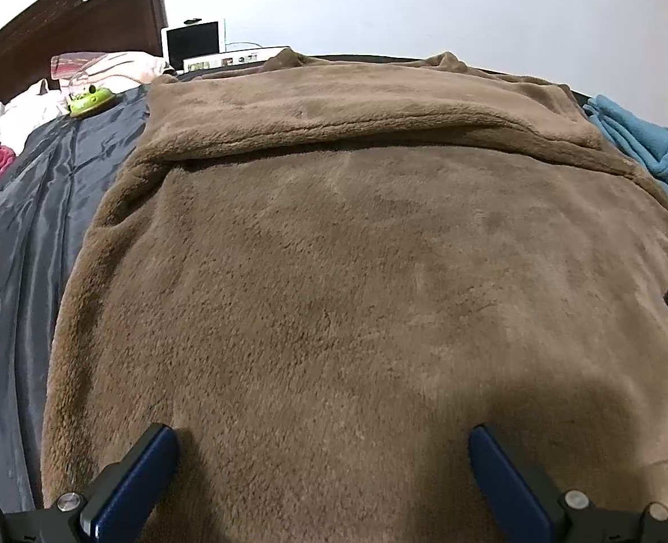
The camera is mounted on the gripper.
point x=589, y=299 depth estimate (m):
0.142
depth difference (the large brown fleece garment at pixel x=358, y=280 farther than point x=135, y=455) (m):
0.070
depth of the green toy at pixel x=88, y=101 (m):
0.361
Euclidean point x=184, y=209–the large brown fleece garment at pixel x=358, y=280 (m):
0.107
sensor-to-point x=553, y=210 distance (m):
0.193
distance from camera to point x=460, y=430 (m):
0.101
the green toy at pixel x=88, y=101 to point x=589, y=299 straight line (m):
0.578
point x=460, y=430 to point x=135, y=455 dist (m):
0.101
